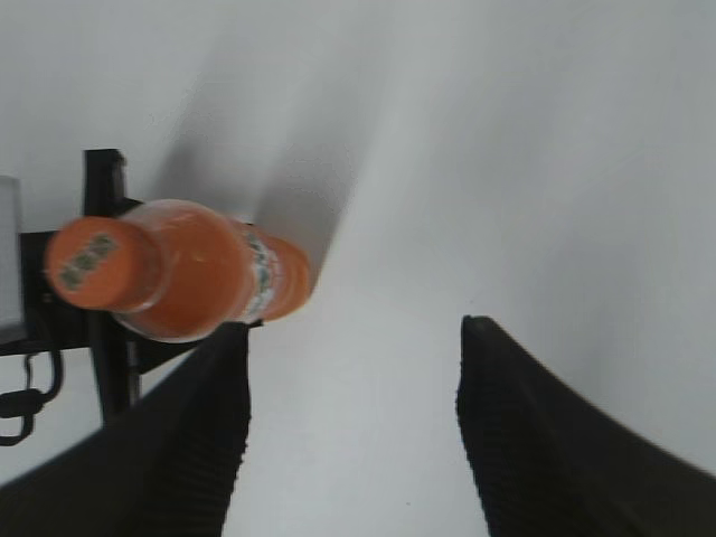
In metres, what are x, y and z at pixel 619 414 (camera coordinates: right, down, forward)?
(0.176, 0.114, 0.377)

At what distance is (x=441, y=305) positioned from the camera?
0.393 m

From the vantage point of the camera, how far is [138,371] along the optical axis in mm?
317

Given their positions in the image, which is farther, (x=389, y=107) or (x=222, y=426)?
(x=389, y=107)

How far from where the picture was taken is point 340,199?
15.95 inches

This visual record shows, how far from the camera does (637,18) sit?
39.0 cm

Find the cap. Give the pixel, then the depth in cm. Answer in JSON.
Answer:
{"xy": [88, 261], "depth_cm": 17.8}

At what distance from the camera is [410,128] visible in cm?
40.3

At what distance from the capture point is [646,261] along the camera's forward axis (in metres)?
0.381

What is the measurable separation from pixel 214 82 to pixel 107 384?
23.5cm

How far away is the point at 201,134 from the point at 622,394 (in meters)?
0.355

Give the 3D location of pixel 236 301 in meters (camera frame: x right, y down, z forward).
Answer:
(-0.055, 0.024, 0.243)

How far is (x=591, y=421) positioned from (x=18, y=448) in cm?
46.8

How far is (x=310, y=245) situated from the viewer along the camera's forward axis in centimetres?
40.6

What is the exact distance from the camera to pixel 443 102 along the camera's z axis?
40.1cm

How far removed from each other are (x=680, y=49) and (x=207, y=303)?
0.366 m

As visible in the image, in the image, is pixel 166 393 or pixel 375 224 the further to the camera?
pixel 375 224

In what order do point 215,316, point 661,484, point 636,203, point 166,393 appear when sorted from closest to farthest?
point 661,484, point 166,393, point 215,316, point 636,203
